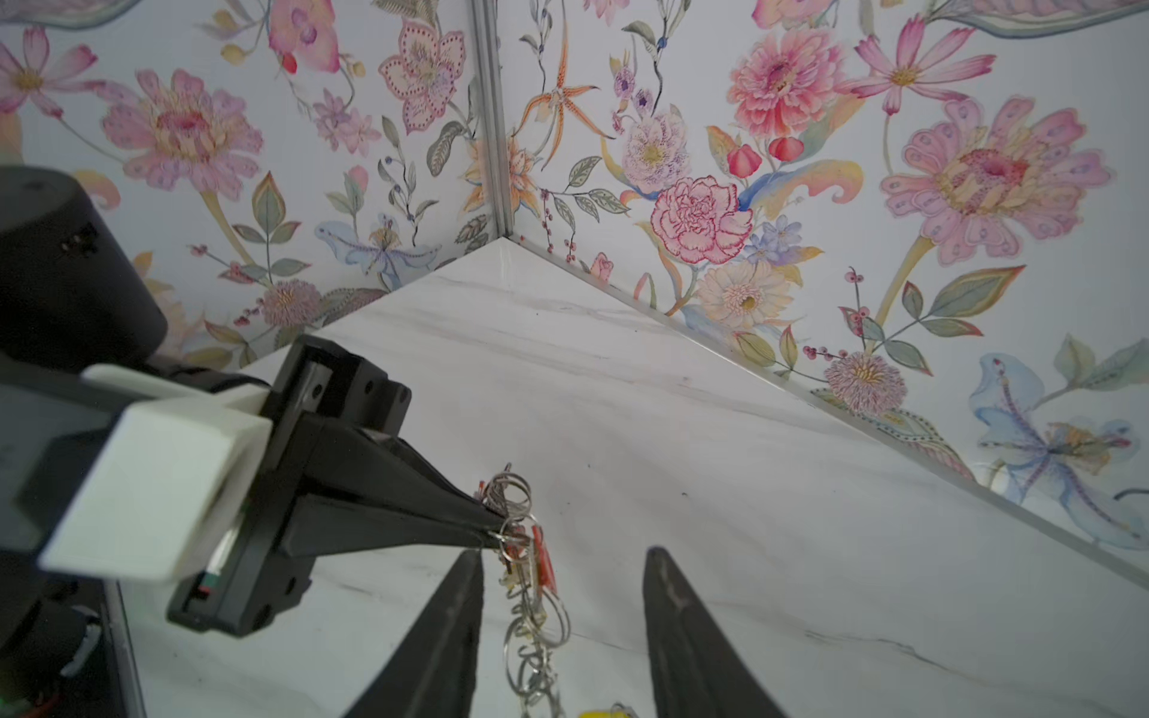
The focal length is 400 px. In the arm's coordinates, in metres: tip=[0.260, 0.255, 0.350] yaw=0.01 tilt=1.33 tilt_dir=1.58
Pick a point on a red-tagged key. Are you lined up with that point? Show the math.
Red-tagged key: pixel (540, 544)
Where the gripper would land if it went straight down: below the picture
Error right in the picture: about -0.007 m
Error up in the picture: about 0.039 m
Picture right, in the arm's axes = (cos(yaw), sin(yaw)) = (cos(0.01), sin(0.01)) = (1.000, 0.010)
Picture up, in the arm's axes = (-sin(yaw), cos(yaw)) = (-0.010, 1.000)
Move = error right * picture right + error up * picture up = -0.007 * (1.000, 0.010) + 0.039 * (-0.010, 1.000) = (-0.007, 0.039) m
Target = tip + move = (0.260, 0.255) + (-0.007, 0.039) = (0.253, 0.294) m
Distance to move = sqrt((-0.007)^2 + 0.039^2) = 0.040 m
Lined up (within 0.02 m)? 0.040 >= 0.02, so no
